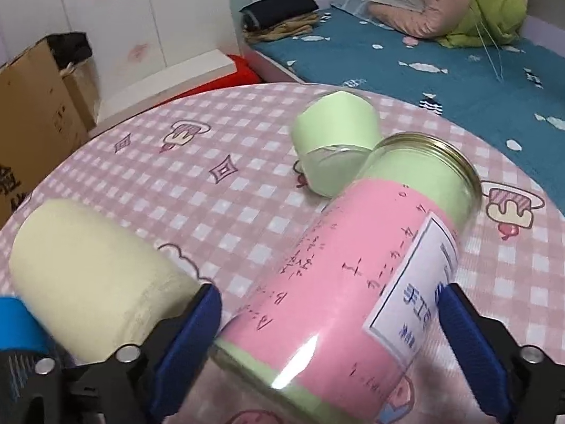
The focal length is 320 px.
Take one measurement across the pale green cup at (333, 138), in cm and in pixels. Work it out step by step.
True size ~ 6.1 cm
Opposite edges: (301, 171), (369, 103)
Apparent size = sqrt((369 - 301)**2 + (171 - 103)**2) = 96 px
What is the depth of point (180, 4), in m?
1.152
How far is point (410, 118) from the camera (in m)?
0.281
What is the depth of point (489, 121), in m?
0.755
